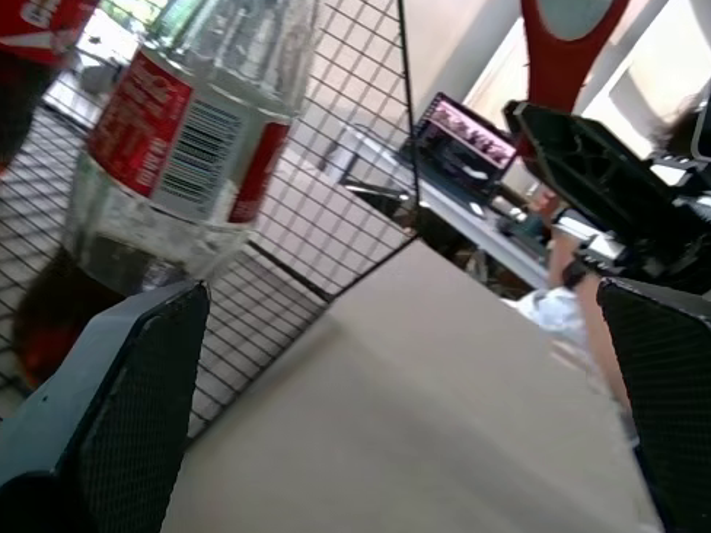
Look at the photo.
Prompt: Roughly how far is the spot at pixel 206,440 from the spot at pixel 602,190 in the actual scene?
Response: Straight line: 17.4 centimetres.

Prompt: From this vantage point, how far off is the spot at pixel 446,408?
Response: The camera is 33.2 centimetres from the spot at pixel 446,408.

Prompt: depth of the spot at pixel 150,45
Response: Close to 15.2 centimetres.

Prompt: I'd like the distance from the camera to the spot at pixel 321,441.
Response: Somewhere near 24.1 centimetres.

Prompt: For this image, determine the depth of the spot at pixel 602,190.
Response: Its depth is about 22.0 centimetres.

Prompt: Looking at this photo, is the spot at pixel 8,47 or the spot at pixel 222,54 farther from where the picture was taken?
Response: The spot at pixel 8,47 is deeper.

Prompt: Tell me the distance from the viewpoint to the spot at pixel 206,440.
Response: Somewhere near 20.4 centimetres.

